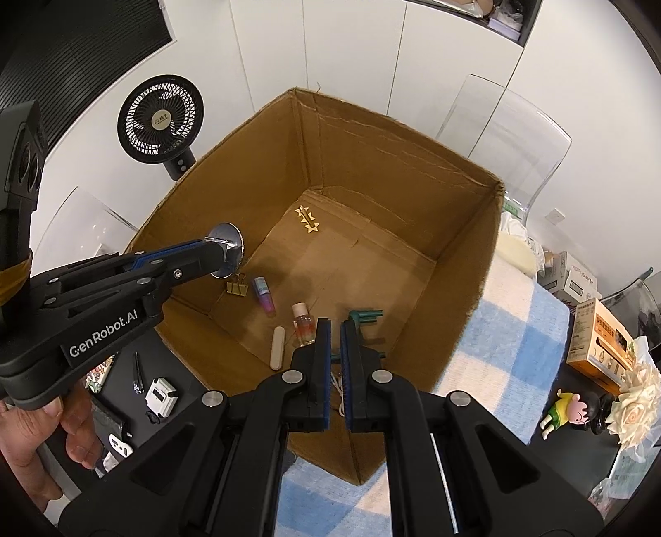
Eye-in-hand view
Operator: distance camera the spot at (143, 238)
In cm, please. Just the number.
Robot: 19.5
Operator: quick q: the pale stick at pixel (278, 347) under 20 centimetres from the cam? (Y/N)
Robot: N
Operator: what depth is the little bottle at pixel (304, 326) at
In cm, please. Just the number.
Robot: 33.8
